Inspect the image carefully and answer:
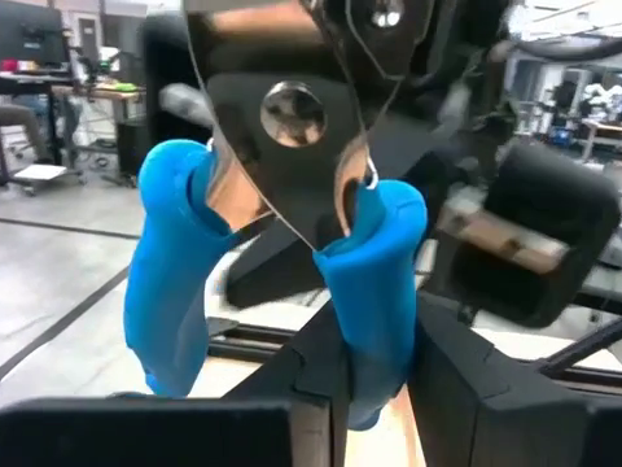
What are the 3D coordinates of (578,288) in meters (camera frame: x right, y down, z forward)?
(0.091, 0.019, 0.136)

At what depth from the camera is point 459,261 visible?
156mm

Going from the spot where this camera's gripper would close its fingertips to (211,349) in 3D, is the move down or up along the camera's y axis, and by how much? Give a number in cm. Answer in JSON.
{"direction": "down", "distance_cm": 16.2}

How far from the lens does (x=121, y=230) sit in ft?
10.345

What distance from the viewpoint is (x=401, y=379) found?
8.4 centimetres

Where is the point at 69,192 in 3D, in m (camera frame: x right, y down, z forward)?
(-2.109, -0.356, 3.790)

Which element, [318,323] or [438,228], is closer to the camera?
[318,323]

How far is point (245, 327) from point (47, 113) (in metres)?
4.137

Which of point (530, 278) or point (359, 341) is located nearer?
point (359, 341)

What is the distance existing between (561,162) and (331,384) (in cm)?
11.5

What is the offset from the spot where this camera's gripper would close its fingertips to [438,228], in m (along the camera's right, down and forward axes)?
(0.029, -0.022, 0.038)

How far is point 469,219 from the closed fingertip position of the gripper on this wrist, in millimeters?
60

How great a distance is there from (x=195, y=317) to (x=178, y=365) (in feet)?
0.048

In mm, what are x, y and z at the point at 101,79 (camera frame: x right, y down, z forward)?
(-1843, -1357, 3816)

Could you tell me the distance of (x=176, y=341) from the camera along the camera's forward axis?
0.301ft

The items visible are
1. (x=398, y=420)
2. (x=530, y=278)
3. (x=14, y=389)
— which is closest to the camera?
(x=530, y=278)

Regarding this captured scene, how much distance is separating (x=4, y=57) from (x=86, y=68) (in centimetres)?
56.1

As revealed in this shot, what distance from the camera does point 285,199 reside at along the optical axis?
0.211ft

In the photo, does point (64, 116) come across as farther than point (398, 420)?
Yes

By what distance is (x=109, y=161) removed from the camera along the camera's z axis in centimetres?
440.1

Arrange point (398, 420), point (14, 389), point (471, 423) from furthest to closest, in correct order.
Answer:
1. point (14, 389)
2. point (398, 420)
3. point (471, 423)

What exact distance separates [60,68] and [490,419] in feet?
14.175

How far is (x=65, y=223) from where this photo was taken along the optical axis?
3195mm

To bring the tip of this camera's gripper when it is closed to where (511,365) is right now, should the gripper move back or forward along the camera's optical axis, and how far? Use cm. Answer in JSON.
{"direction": "back", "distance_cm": 4.3}

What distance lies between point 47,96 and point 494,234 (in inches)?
177.73

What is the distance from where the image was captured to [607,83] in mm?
3674

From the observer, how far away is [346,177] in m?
0.063
